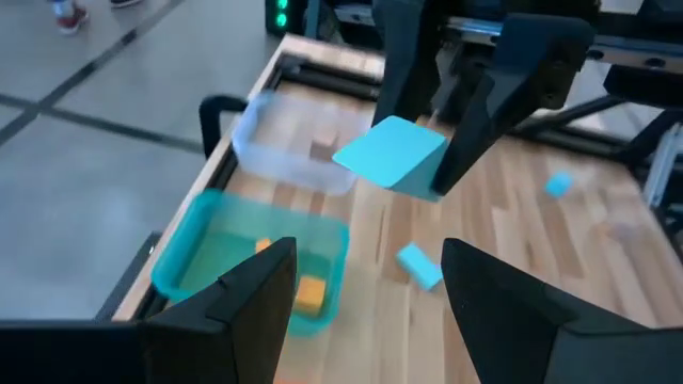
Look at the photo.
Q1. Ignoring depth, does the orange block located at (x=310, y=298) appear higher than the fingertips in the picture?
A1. No

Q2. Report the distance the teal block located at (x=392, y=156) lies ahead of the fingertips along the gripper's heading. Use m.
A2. ~0.060 meters

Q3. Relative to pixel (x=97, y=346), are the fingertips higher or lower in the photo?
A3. Higher

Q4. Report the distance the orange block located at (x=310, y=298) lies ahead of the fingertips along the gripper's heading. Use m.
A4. ~0.223 meters

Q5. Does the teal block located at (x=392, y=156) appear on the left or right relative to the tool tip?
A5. Right

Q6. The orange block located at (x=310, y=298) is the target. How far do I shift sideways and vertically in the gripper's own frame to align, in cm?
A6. Left by 4.9 centimeters, down by 18.1 centimeters

